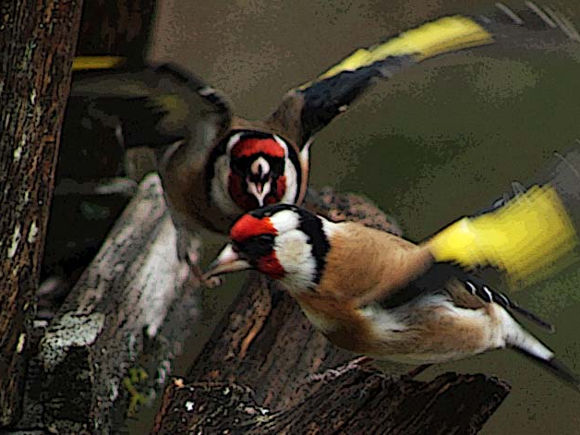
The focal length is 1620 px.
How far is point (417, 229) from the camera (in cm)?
57.2
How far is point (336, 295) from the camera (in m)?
0.46
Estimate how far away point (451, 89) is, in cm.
58.8
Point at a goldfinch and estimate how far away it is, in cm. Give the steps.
Position in the image: (282, 138)
Opposite edges: (126, 146), (570, 24)
Span in pixels = √((570 − 126)² + (146 − 24)²) = 460 px
True span ≈ 14.8 cm
Depth = focal length × true span ÷ span in pixels = 1620 × 14.8 ÷ 460 = 52.1 cm
